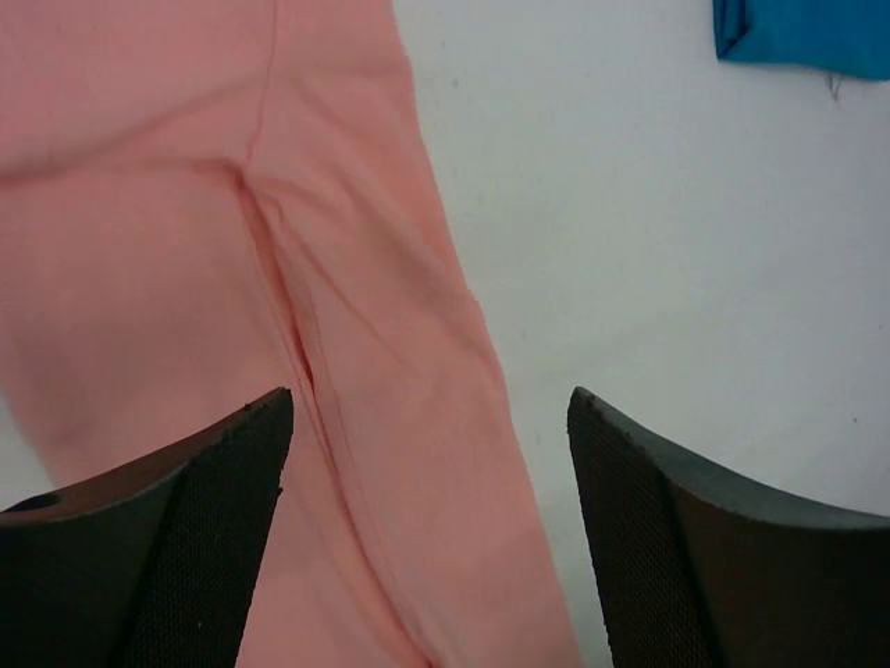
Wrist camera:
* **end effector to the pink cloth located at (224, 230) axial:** 12.1 centimeters
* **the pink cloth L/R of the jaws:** left
